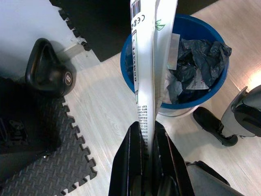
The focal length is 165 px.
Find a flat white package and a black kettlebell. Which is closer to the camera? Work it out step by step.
Flat white package: at (148, 61), depth ≈ 8.0 cm
Black kettlebell: at (47, 67), depth ≈ 67.3 cm
Comparison: 8.0 < 67.3
Closer: flat white package
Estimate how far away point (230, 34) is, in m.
0.752
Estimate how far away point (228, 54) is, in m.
0.414
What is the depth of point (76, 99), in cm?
78.7
